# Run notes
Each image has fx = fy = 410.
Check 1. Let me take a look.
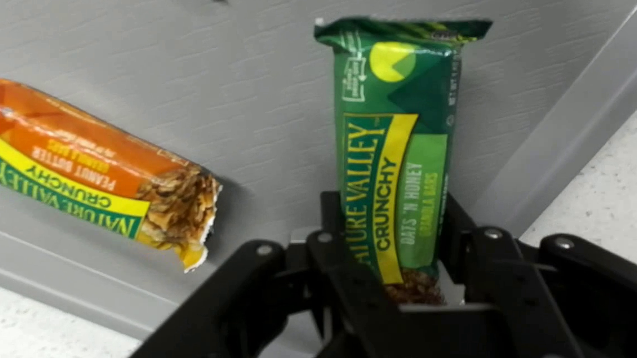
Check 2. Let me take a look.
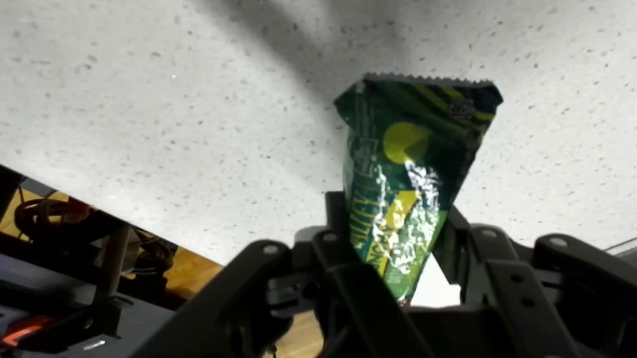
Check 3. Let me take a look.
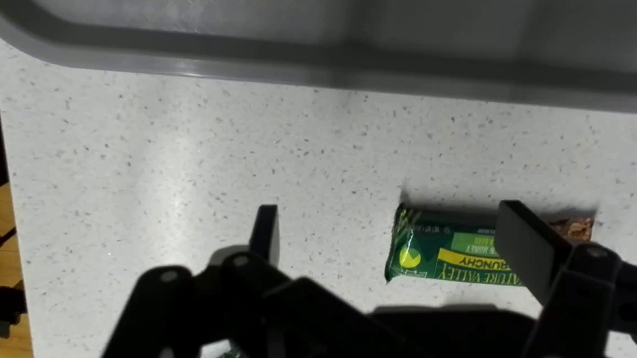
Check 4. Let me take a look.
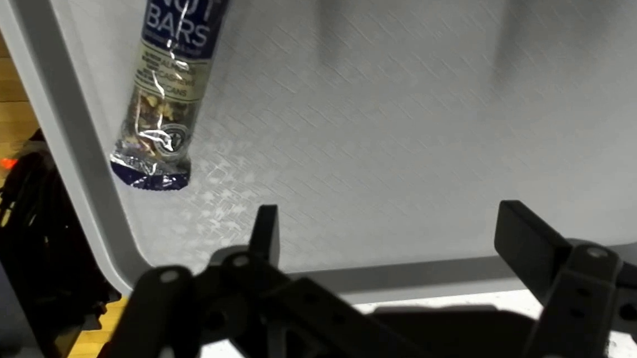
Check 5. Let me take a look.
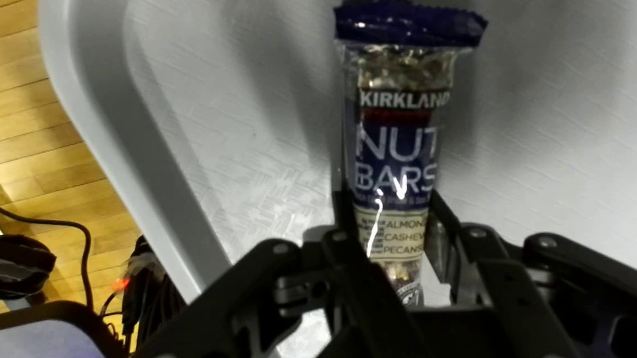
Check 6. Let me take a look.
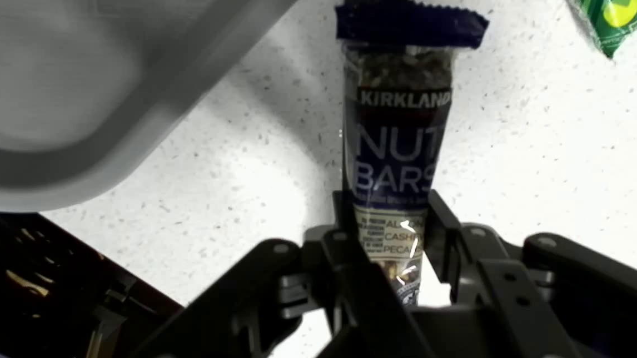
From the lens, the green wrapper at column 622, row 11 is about 7.0 inches away.
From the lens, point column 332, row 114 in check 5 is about 6.2 inches away.
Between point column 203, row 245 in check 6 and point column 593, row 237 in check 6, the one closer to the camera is point column 203, row 245 in check 6.
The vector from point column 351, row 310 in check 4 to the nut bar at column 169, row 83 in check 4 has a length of 6.5 inches.
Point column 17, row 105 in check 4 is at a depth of 43.9 inches.
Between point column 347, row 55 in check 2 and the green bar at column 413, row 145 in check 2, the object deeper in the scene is point column 347, row 55 in check 2.
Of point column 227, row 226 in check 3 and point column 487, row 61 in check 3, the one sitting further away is point column 227, row 226 in check 3.
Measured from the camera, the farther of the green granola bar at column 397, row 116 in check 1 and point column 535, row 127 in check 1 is point column 535, row 127 in check 1.
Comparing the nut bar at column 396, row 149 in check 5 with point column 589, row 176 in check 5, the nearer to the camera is the nut bar at column 396, row 149 in check 5.
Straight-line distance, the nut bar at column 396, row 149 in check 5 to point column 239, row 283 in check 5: 2.6 inches.
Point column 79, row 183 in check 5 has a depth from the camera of 45.7 inches.
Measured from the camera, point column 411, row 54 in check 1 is 4.5 inches away.
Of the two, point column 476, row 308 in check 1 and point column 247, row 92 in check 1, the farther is point column 247, row 92 in check 1.
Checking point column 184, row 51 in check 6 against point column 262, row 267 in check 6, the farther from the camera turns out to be point column 184, row 51 in check 6.
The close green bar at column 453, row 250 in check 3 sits 10.0 inches from the camera.
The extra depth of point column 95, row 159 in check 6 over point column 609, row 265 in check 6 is 2.0 inches.
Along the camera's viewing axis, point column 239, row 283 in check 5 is 4.1 inches out.
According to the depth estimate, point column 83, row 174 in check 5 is 45.2 inches from the camera.
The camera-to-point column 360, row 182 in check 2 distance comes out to 5.3 inches.
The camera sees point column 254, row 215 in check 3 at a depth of 10.4 inches.
